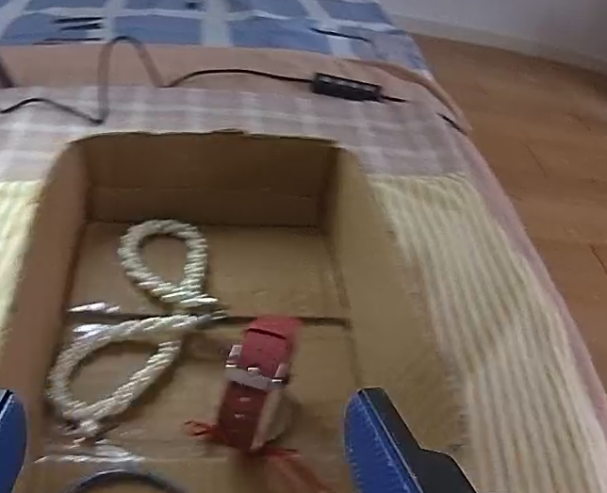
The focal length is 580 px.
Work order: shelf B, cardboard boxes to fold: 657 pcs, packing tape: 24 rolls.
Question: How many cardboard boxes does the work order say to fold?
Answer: The work order says to fold 657 pcs of cardboard boxes.

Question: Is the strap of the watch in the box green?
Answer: No, the strap is red.

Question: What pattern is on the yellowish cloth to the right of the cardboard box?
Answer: Striped

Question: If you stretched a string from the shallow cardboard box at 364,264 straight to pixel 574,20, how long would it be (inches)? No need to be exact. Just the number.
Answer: 72

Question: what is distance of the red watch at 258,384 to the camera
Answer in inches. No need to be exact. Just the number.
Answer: 9

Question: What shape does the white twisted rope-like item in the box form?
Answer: It forms two loops, roughly like a figure eight.

